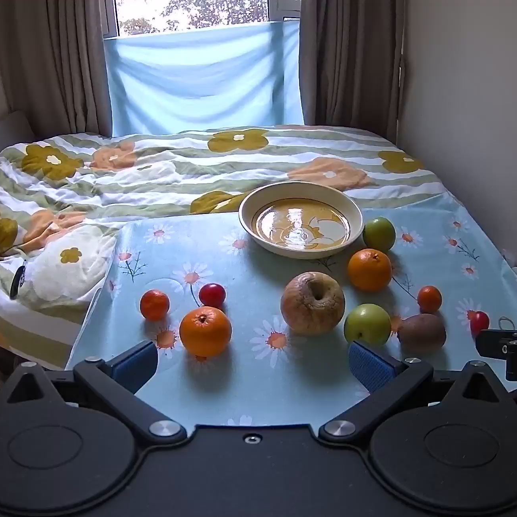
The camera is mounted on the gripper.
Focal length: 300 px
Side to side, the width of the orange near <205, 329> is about 5.7 cm.
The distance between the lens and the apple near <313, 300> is 30.7 cm.
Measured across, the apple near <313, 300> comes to 7.1 cm.
